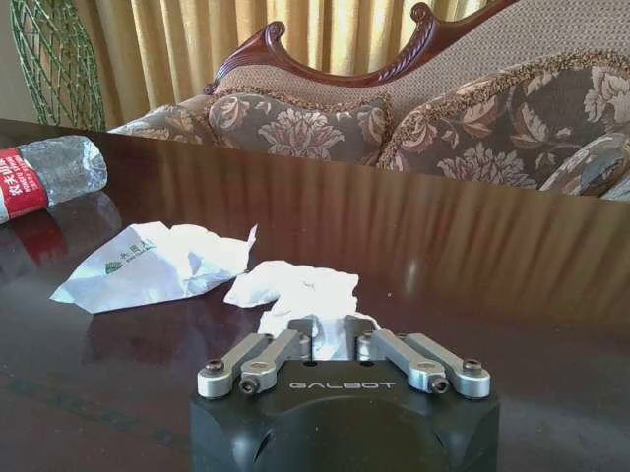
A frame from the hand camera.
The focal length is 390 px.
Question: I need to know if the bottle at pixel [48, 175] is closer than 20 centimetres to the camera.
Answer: Nope

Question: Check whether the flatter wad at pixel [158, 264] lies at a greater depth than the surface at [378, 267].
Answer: Nope

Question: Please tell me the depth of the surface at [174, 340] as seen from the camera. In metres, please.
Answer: 0.24 metres

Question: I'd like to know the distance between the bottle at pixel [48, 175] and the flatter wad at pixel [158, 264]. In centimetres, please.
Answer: 19 centimetres

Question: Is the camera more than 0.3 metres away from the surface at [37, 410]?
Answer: Nope

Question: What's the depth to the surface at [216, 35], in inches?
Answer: 86 inches

